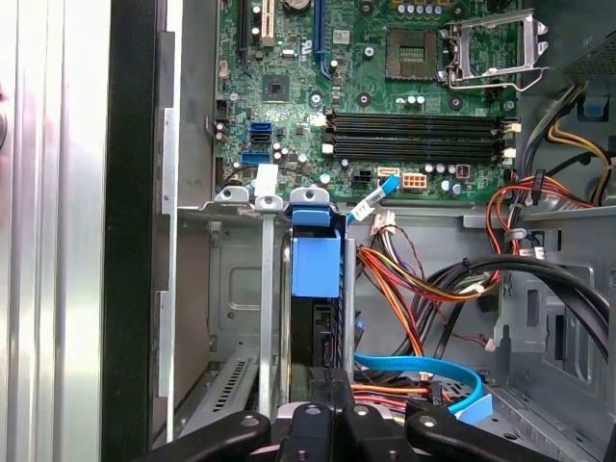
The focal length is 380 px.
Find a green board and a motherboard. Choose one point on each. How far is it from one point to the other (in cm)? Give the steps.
Green board: pixel (274, 95), depth ≈ 30.9 cm
Motherboard: pixel (332, 91), depth ≈ 31.0 cm
Offset in the image plane ≈ 4.7 cm
Depth offset = 31.0 - 30.9 = 0.1 cm
Straight-line distance = √(offset in the image plane² + depth offset²) = √(4.7² + 0.1²) = 4.7 cm
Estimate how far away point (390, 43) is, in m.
0.309
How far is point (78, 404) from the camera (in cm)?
32.8
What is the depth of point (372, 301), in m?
0.325
